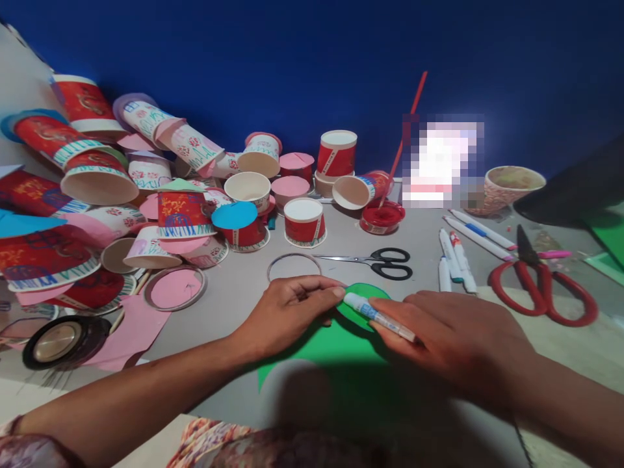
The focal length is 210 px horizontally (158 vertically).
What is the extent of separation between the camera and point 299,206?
286 mm

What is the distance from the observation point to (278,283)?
213mm

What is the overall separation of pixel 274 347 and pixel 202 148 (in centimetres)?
35.0

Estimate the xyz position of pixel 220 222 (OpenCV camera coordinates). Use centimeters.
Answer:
(-12.3, -2.1, 27.3)

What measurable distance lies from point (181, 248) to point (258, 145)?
0.231 m

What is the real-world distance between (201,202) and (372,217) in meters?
0.257

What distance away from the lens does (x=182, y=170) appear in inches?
14.96

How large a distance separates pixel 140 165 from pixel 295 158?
0.782ft

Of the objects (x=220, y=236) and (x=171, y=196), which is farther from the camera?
(x=220, y=236)

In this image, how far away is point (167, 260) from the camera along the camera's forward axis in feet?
0.997

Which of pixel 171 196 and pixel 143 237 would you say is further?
pixel 143 237

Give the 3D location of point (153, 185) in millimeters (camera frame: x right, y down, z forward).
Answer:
(-241, -98, 302)

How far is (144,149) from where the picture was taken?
31.7cm

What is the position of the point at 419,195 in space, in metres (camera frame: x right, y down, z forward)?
(0.188, -0.090, 0.378)

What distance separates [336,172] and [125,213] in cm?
32.8

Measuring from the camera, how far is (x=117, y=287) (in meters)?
0.265

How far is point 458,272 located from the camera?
29.6 cm

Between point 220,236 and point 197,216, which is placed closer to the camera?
point 197,216

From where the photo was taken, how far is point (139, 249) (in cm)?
26.5

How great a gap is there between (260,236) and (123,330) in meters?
0.238

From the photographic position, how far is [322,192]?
1.315ft
